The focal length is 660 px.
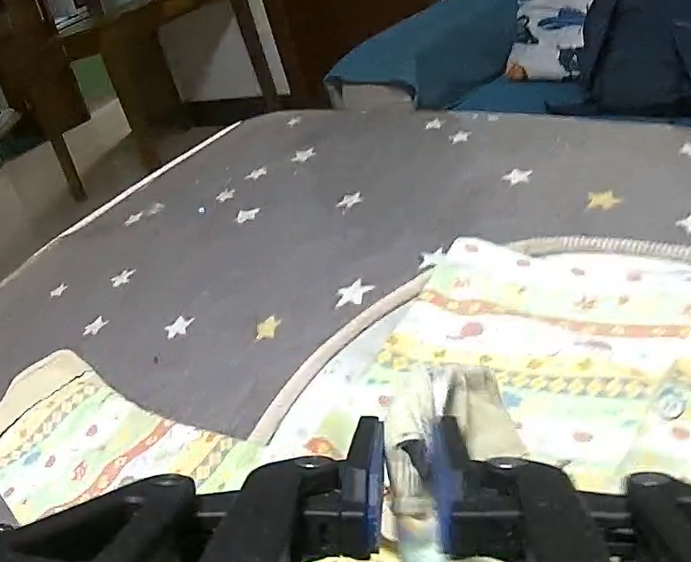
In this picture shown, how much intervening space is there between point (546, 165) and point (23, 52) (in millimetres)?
4297

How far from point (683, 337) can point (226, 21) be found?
284.8 centimetres

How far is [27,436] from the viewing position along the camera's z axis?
1.283 ft

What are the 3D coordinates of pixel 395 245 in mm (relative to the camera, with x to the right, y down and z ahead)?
(36, -26, 476)

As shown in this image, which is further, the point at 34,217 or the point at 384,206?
the point at 34,217

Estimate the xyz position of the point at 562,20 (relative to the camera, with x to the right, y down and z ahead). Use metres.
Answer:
(0.566, -0.694, 1.592)

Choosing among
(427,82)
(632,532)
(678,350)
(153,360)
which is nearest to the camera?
(632,532)

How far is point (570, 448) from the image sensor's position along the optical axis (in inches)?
11.05

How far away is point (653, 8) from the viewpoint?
122.7 cm

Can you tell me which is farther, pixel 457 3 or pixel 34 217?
pixel 34 217

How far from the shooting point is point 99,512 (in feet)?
0.27

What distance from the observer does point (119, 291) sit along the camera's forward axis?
542mm

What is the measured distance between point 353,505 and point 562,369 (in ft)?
0.84

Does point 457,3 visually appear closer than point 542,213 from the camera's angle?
No

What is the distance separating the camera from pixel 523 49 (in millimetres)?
1628

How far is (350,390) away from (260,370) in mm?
66

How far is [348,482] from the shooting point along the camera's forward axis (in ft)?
0.33

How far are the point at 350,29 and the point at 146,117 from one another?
1138 millimetres

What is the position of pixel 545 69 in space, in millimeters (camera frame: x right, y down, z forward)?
(499, -536, 1557)

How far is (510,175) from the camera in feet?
1.69

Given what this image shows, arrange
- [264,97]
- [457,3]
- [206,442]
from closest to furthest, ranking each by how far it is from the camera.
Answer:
[206,442] < [457,3] < [264,97]

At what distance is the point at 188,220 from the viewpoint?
0.63 metres

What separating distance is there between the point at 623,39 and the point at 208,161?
39.56 inches
